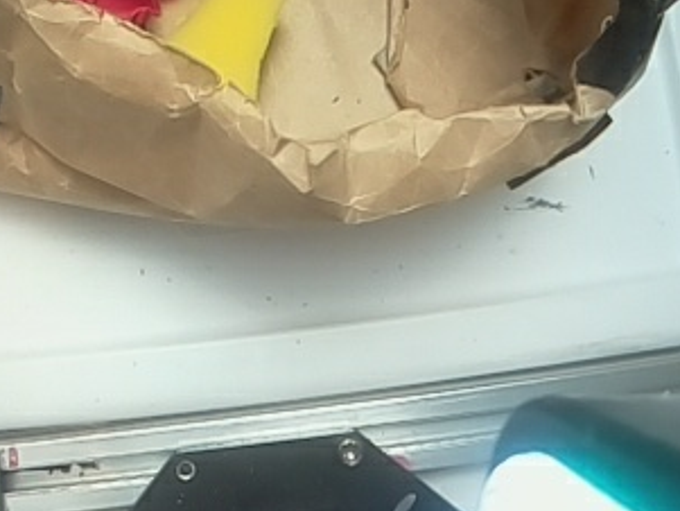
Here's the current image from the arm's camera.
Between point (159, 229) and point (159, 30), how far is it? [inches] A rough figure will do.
~3 inches

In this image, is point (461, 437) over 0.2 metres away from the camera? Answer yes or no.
Yes

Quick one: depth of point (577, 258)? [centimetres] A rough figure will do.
~31 centimetres

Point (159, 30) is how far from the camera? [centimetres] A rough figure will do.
~29 centimetres

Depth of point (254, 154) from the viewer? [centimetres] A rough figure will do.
~18 centimetres

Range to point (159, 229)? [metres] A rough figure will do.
~0.28 metres

